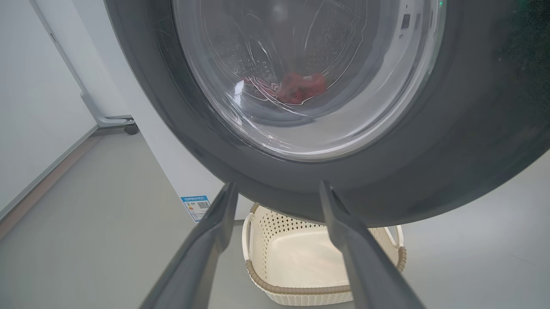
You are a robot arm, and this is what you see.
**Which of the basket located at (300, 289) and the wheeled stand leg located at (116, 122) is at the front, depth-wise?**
The basket.

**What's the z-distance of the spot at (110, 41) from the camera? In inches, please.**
11.4 inches.

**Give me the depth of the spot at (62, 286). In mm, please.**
486 millimetres.

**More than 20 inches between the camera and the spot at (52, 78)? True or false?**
True.

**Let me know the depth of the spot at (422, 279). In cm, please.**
44.1 centimetres.

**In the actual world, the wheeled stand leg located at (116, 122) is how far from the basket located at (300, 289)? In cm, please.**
115.5 centimetres.

